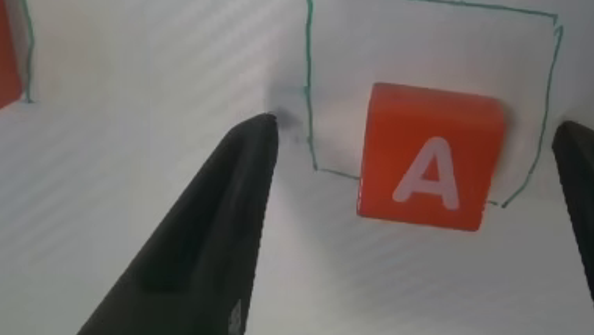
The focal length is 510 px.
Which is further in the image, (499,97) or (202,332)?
(499,97)

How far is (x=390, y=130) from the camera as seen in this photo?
11.0 centimetres

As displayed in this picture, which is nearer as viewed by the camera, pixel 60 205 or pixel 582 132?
pixel 582 132

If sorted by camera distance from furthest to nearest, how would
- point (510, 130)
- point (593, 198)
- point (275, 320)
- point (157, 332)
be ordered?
1. point (275, 320)
2. point (510, 130)
3. point (593, 198)
4. point (157, 332)

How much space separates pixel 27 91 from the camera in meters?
0.141

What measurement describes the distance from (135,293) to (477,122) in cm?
7.3

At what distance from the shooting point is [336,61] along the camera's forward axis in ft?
0.391

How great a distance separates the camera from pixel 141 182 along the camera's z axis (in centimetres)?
14.8

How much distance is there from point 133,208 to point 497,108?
104 millimetres

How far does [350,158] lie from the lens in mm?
131

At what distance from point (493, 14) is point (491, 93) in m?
0.018

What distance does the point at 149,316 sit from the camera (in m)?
0.074

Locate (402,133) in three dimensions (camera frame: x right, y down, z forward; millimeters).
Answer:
(23, -7, 109)

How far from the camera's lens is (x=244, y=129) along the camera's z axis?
115mm

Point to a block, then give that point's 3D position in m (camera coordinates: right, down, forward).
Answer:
(429, 155), at (0.029, -0.003, 0.109)

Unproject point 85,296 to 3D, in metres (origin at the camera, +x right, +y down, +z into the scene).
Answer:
(-0.067, 0.041, 0.175)

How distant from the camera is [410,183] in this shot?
4.47 inches
